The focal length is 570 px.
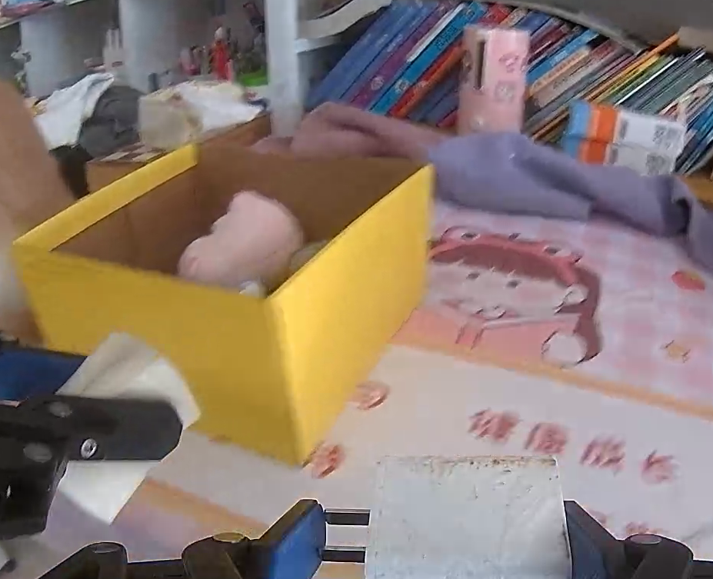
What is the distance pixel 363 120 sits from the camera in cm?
70.5

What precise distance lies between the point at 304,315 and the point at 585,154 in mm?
516

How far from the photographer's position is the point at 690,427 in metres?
0.34

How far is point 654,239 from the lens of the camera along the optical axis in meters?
0.58

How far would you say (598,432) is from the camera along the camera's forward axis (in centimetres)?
34.0

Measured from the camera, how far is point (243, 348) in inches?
11.51

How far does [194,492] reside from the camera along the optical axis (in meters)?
0.32

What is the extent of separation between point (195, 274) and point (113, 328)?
0.379 ft

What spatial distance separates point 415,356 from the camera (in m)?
0.41

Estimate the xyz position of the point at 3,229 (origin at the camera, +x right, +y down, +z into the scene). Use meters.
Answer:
(-0.310, -0.063, 0.434)

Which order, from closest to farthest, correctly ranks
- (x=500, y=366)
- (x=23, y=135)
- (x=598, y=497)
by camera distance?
(x=598, y=497) → (x=500, y=366) → (x=23, y=135)

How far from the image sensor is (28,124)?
48.0 cm

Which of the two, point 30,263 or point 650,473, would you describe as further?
point 30,263

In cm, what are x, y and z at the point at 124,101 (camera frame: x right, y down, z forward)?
(-40.5, -33.5, 90.7)

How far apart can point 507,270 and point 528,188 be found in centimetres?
14.4

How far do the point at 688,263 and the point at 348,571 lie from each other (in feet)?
1.56

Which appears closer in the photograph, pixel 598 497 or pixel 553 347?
pixel 598 497

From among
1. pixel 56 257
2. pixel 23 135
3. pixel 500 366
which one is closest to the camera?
pixel 56 257

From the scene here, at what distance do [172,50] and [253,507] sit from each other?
1.05 metres

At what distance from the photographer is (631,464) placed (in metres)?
0.32

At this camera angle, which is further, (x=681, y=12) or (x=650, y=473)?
(x=681, y=12)

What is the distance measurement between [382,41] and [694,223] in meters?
0.50

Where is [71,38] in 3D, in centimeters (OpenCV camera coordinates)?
(-71.8, -64.2, 121.0)
